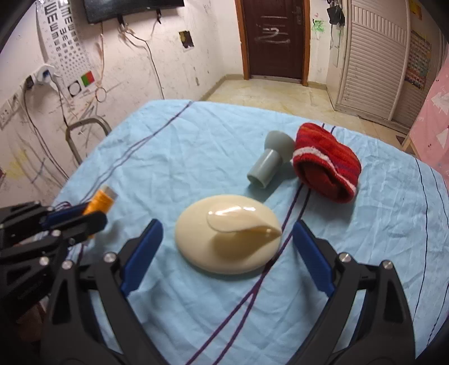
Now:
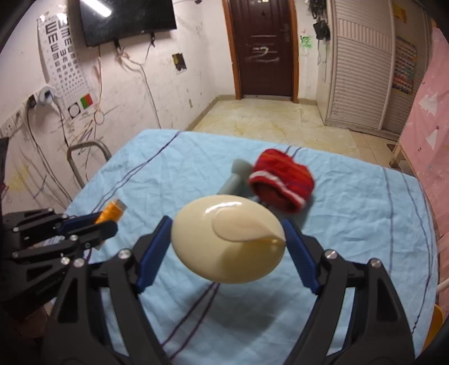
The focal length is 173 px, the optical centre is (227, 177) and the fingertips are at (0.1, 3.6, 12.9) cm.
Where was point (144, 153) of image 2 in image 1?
[149, 125]
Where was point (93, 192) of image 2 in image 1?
[88, 173]
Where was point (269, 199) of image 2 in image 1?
[317, 185]
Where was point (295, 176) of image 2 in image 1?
[342, 157]
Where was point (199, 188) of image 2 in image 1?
[221, 167]
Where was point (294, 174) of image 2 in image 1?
[341, 155]
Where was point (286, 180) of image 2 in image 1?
[334, 162]
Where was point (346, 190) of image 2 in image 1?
[387, 179]
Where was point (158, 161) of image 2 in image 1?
[167, 134]
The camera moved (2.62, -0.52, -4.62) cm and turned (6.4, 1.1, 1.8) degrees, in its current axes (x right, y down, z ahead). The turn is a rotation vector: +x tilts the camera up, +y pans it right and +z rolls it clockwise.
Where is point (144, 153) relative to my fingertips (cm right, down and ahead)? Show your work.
Same point in image 1: (149, 125)
Lens distortion: too large to triangulate
Depth by eye ≈ 29.0 cm
Right of the camera ≈ -15.2 cm
Down from the camera ≈ -4.4 cm
Offset = (right, down, depth) - fingertips = (-15.2, -4.4, 29.0) - (0.1, 3.6, 12.9) = (-15.3, -8.0, 16.1) cm
Between the fingers? no
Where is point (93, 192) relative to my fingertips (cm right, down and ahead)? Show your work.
Same point in image 1: (88, 173)
Lens distortion: too large to triangulate
Depth by eye ≈ 23.3 cm
Right of the camera ≈ -23.3 cm
Down from the camera ≈ 2.7 cm
Offset = (right, down, depth) - fingertips = (-23.3, 2.7, 23.3) - (0.1, 3.6, 12.9) = (-23.4, -0.9, 10.4) cm
Between the fingers? no
